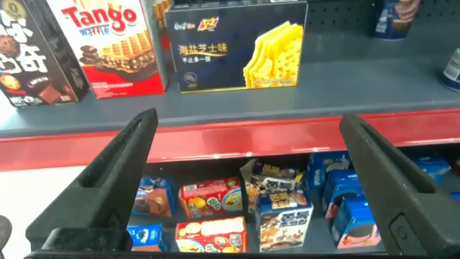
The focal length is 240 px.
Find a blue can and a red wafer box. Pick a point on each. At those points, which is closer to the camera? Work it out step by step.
Blue can: at (397, 11), depth ~ 40.4 cm
Red wafer box: at (210, 198), depth ~ 59.1 cm
Depths: 40.4 < 59.1
Closer: blue can
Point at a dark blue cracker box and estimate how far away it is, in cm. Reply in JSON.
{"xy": [353, 229], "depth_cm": 49.4}
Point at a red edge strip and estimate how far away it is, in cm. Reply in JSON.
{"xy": [253, 137], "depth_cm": 27.2}
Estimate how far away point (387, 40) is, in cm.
44.3
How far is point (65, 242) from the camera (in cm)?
6.1
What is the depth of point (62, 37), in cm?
28.9
